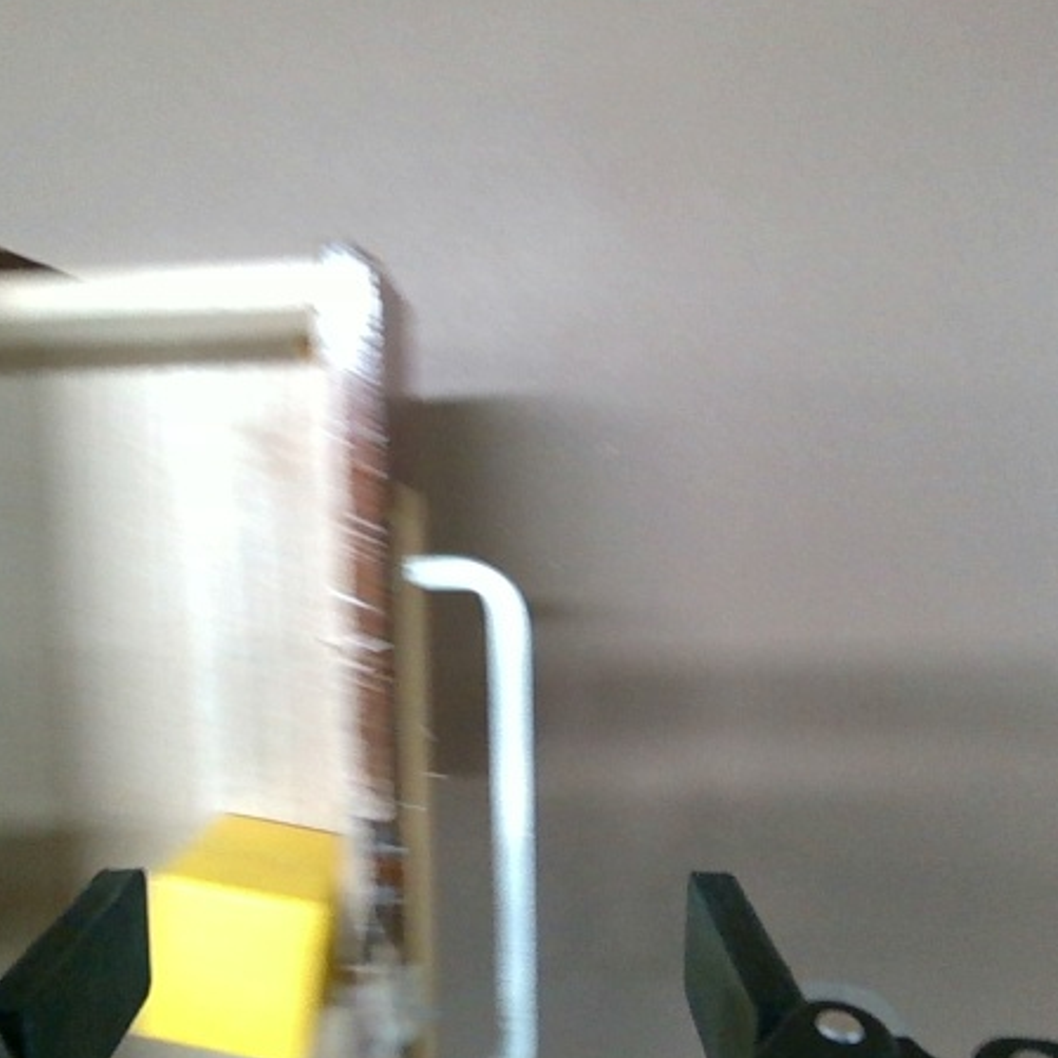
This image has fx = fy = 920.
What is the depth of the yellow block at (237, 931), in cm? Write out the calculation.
True size ≈ 6.5 cm
Edges: (218, 1050), (256, 820)
Size in pixels = √((256 − 218)² + (1050 − 820)²) = 233 px
Distance from the camera = focal length × true size ÷ size in pixels = 920 × 6.5 ÷ 233 = 25.7 cm
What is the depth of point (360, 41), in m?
0.394
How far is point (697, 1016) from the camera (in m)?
0.142
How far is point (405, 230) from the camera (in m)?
0.400
